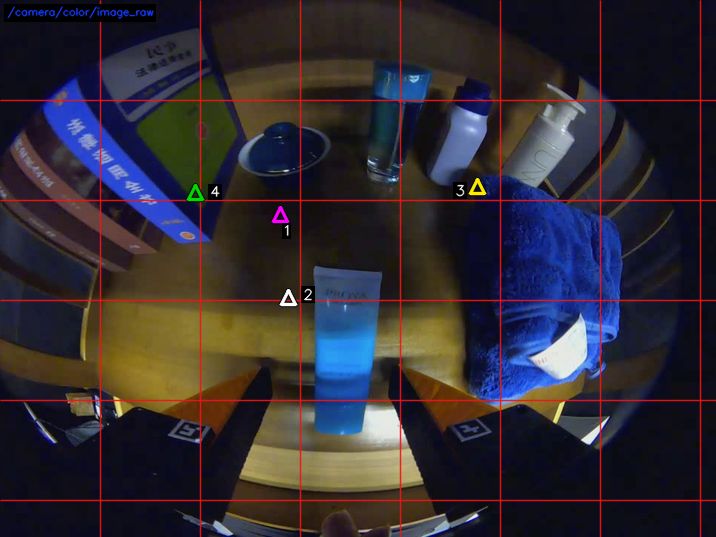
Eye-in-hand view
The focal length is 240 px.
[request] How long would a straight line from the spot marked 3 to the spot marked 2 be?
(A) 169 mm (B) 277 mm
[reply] A
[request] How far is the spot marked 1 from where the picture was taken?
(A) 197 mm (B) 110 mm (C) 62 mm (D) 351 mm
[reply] A
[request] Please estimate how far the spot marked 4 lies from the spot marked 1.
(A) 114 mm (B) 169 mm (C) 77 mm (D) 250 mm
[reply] C
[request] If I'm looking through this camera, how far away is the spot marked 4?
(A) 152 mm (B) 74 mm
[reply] A
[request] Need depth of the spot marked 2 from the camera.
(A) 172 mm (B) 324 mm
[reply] A
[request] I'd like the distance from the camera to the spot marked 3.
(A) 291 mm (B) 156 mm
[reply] B
